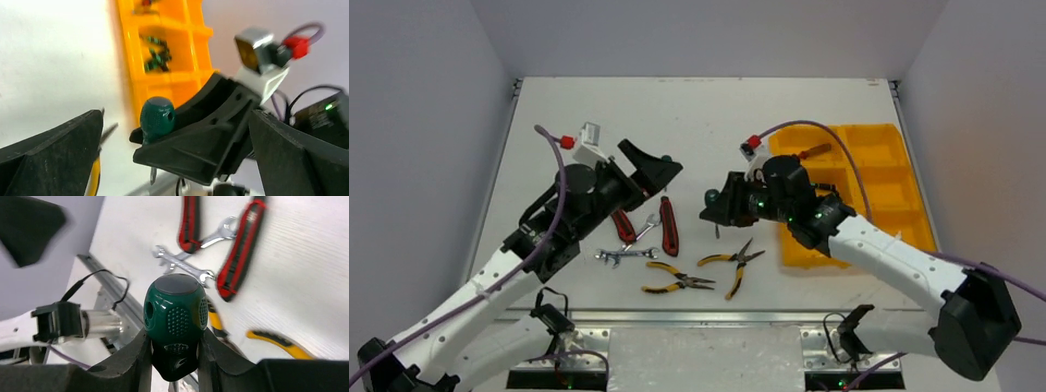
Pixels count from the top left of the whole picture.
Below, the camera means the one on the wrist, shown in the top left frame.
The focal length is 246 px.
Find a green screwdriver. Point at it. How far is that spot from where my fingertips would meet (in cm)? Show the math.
Where the fingertips would meet: at (175, 115), depth ≈ 14.9 cm
Green screwdriver: at (157, 118), depth ≈ 23.1 cm
Forward = object depth - fingertip depth = 23.1 - 14.9 = 8.2 cm
Right of the fingertips ≈ -2.0 cm
Down from the fingertips ≈ 1.2 cm
Distance = sqrt(forward^2 + right^2 + down^2) = sqrt(8.2^2 + (-2.0)^2 + 1.2^2) = 8.5 cm
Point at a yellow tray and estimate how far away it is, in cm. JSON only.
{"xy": [129, 60], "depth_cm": 49.1}
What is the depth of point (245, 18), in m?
0.79
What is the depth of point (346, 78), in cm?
65.8
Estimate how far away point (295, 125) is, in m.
0.26
